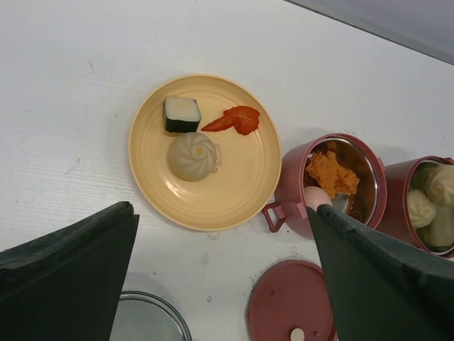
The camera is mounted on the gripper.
Provide the 3D position vector of the round whitish bun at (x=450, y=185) in the camera's frame, axes x right, y down, z forward, in centimetres.
29.2, 1.5, 41.1
What move, in centimetres along the camera axes (x right, y down, z forward), would bring the gripper's fingertips exactly to the dumpling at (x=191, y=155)?
-4.6, -3.8, 21.2
